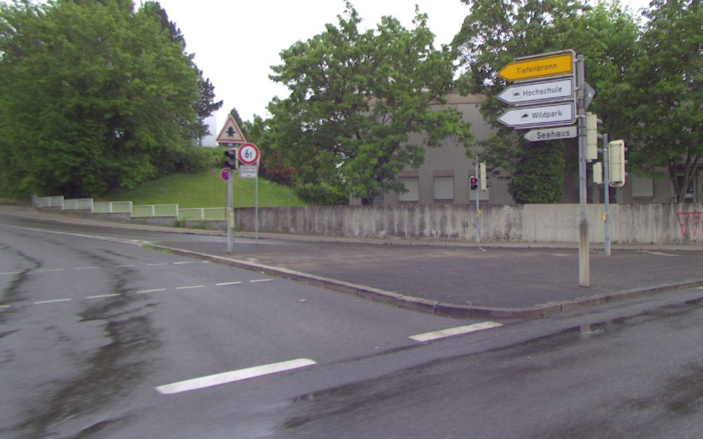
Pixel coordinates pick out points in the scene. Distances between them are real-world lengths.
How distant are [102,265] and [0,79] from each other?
111 ft

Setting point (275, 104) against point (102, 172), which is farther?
point (102, 172)

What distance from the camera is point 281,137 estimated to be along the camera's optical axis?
87.4 ft

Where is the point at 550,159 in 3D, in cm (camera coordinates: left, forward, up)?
(-955, 2526, 278)

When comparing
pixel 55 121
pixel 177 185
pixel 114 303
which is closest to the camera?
pixel 114 303

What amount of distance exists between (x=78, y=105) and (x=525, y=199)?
1191 inches

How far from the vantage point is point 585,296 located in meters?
8.42

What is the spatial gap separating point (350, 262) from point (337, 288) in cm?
312

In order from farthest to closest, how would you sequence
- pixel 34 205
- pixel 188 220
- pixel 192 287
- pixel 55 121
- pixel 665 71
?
pixel 34 205, pixel 55 121, pixel 188 220, pixel 665 71, pixel 192 287

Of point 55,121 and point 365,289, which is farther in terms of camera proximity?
point 55,121

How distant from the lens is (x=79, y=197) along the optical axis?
4283 cm

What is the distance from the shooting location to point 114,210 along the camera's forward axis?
33603 mm

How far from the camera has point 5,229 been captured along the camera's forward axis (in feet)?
83.0

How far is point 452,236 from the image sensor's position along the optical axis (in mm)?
25200

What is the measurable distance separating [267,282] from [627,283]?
22.3 feet

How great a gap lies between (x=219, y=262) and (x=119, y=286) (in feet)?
13.5

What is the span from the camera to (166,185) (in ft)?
152

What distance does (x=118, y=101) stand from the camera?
36.2 metres

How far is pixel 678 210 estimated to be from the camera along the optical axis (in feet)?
80.2

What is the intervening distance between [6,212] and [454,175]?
97.4 feet

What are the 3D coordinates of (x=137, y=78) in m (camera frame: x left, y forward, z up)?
(15.49, 40.41, 9.88)

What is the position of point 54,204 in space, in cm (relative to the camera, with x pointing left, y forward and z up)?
(1996, 3821, 98)

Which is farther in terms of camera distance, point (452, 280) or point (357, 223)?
point (357, 223)
